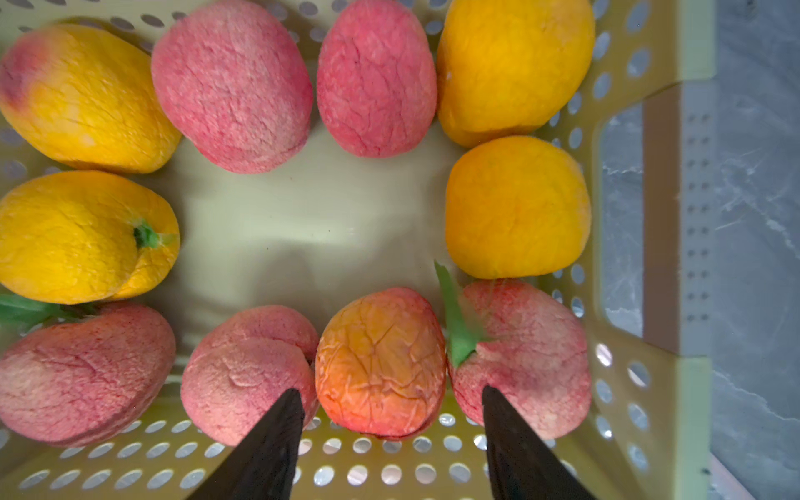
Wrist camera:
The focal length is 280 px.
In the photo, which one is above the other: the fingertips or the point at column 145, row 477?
the fingertips

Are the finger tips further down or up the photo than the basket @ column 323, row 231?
down

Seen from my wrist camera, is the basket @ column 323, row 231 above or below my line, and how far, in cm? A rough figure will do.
2 cm up

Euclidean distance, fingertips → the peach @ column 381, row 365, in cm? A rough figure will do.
~2 cm

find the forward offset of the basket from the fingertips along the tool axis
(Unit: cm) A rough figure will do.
~9 cm

